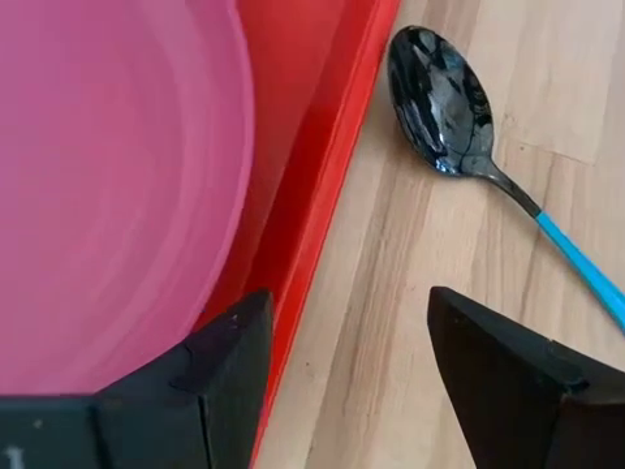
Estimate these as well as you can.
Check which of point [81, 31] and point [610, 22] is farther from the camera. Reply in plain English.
Comparing how far point [81, 31] and point [610, 22] are from the camera, the farther is point [610, 22].
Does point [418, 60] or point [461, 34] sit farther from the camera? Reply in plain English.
Between point [418, 60] and point [461, 34], the more distant from the lens is point [461, 34].
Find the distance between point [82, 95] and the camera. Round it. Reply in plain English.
Measured from the camera, point [82, 95] is 0.16 metres away.
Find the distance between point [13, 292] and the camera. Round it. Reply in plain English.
From where the picture was taken, point [13, 292] is about 0.15 metres away.
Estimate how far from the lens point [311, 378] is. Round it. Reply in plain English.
Along the camera's viewing axis, point [311, 378] is 0.16 metres out.
